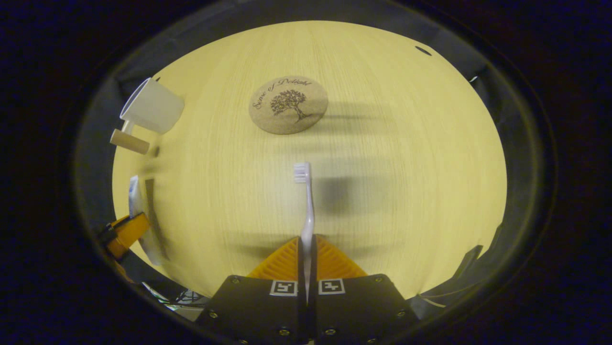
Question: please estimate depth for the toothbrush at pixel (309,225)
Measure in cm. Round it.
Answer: 15 cm

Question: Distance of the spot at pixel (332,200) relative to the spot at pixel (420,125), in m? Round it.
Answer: 0.16 m

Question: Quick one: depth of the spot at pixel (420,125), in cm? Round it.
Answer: 15 cm

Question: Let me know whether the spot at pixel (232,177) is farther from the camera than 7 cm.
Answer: Yes

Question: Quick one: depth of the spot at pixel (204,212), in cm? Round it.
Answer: 16 cm

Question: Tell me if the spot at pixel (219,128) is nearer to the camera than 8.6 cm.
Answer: No

